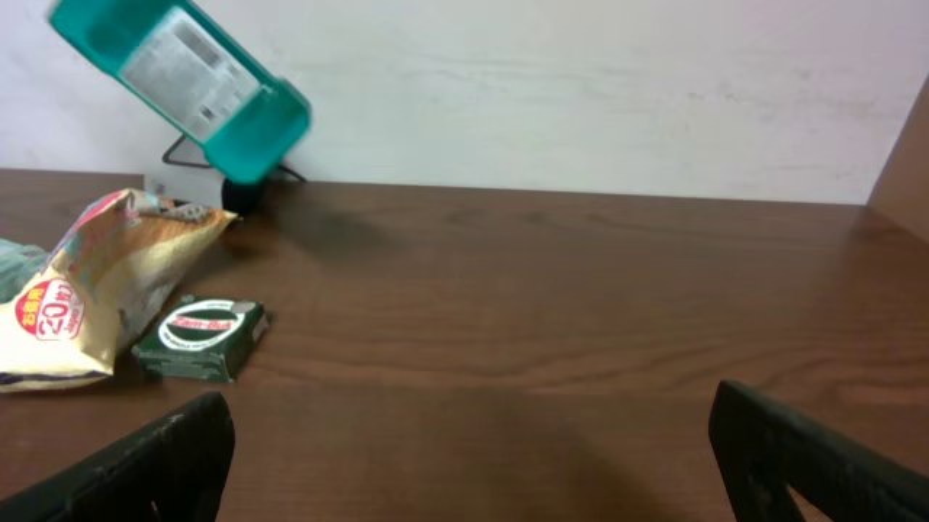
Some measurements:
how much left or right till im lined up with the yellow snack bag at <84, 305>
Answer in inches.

Compared with the fingertips, the yellow snack bag at <84, 305> sits off to the side by 9 inches to the left.

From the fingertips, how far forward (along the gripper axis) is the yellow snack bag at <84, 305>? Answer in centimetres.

Projected onto the approach axis, the distance from the fingertips to the yellow snack bag at <84, 305> comes to 17 centimetres.

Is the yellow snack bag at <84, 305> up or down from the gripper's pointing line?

In the tool frame, the vertical direction toward the yellow snack bag at <84, 305> is down.

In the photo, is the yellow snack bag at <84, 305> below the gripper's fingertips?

No.

